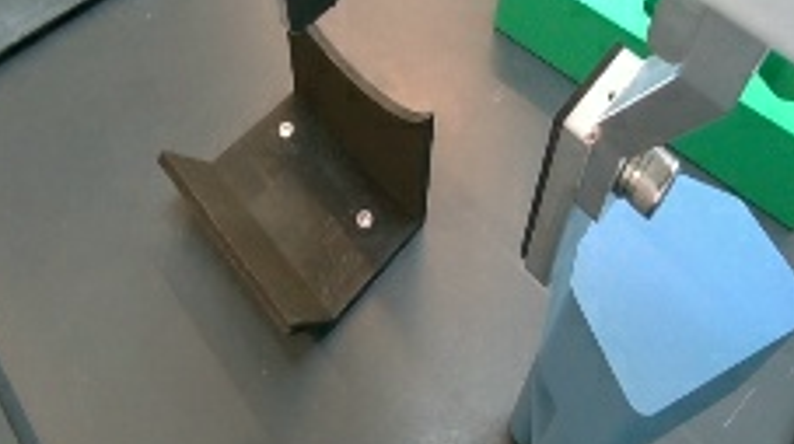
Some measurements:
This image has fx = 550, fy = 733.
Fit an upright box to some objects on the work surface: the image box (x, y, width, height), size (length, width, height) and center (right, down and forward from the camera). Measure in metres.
1. black curved bracket: [161, 28, 273, 304]; [0.117, 0.105, 0.061]; [-0.060, -0.020, 0.317] m

